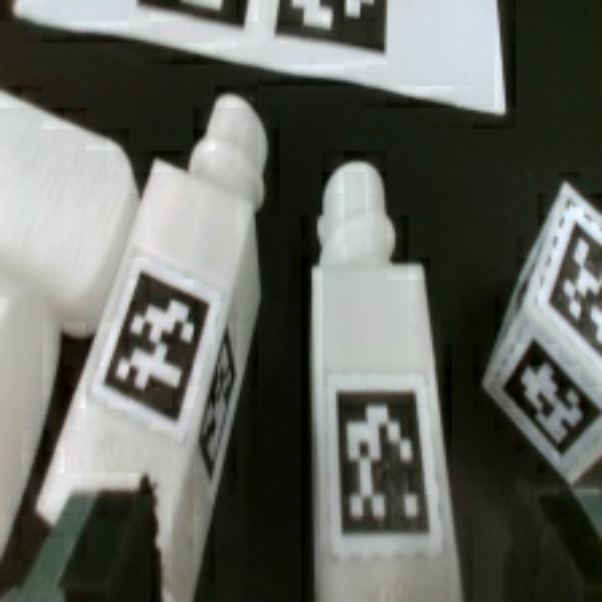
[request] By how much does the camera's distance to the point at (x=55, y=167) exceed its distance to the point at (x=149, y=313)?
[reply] about 2.4 cm
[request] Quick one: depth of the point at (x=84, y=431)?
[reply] about 10.1 cm
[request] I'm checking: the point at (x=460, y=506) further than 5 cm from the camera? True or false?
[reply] true
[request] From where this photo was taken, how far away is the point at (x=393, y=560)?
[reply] about 9.4 cm
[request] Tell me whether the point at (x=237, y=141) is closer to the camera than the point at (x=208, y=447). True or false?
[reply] false
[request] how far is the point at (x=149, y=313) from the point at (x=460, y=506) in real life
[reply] about 9.6 cm
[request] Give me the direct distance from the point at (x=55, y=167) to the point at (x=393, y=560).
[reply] about 12.1 cm
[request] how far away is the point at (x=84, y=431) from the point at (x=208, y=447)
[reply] about 3.0 cm
